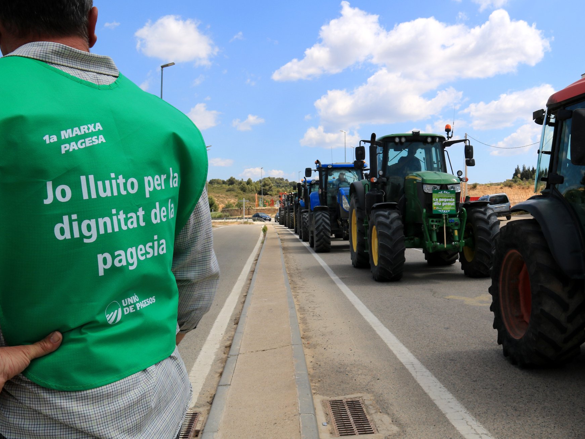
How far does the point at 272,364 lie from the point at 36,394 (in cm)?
387

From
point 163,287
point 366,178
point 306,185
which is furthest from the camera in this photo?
point 306,185

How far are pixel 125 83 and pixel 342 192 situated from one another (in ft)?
50.1

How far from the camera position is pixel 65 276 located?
1.31m

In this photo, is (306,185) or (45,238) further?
(306,185)

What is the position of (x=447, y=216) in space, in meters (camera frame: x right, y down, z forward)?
(2.85, -0.06, 9.78)

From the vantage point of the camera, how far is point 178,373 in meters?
1.64

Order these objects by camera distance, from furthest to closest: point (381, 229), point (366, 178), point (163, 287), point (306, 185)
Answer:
point (306, 185), point (366, 178), point (381, 229), point (163, 287)

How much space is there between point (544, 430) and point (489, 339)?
91.8 inches

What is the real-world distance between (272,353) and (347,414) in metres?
1.61

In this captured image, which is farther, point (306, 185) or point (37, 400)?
point (306, 185)

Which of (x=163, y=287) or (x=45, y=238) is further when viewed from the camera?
(x=163, y=287)

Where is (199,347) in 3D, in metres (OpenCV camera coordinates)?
(-1.02, 1.41, 5.96)

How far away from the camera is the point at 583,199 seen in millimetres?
4384

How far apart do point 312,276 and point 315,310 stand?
3.53 m

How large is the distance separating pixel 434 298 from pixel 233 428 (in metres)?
5.19

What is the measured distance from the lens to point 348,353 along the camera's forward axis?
547 cm

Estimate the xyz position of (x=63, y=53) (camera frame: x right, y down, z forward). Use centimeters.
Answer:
(-61, -44, 144)

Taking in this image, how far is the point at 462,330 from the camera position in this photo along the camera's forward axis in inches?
245

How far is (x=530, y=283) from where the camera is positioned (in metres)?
4.66

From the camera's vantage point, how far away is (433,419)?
3777 mm

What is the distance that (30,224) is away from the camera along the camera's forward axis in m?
1.27

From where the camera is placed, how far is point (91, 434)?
4.46 feet
